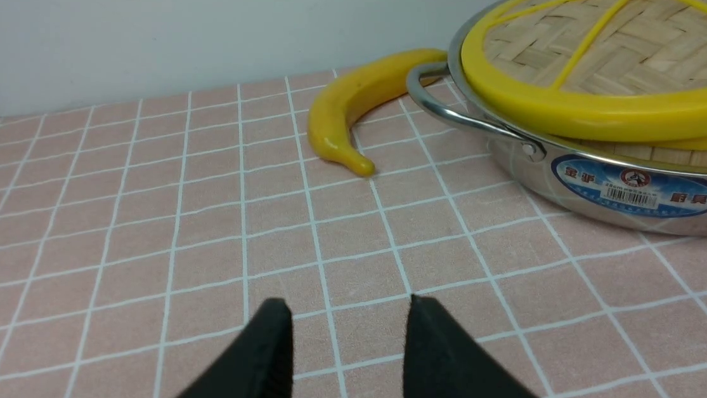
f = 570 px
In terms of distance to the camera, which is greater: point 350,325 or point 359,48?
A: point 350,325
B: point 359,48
B
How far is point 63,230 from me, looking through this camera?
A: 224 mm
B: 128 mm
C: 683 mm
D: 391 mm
D
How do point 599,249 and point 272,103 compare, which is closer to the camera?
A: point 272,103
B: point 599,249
B
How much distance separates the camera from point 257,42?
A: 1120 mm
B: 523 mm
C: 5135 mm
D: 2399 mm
B
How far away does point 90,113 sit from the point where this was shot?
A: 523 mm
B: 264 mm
A
